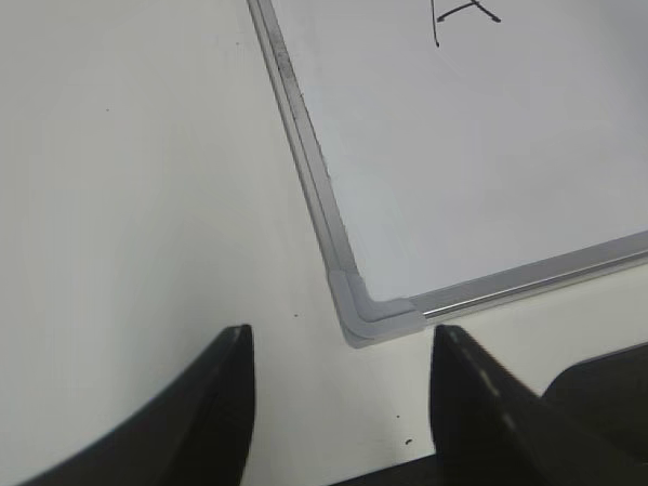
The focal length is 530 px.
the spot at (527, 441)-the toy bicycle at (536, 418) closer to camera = Toy bicycle not visible.
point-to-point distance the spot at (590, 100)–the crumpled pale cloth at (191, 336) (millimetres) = Not in this picture.
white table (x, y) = (117, 175)
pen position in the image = No pen visible.
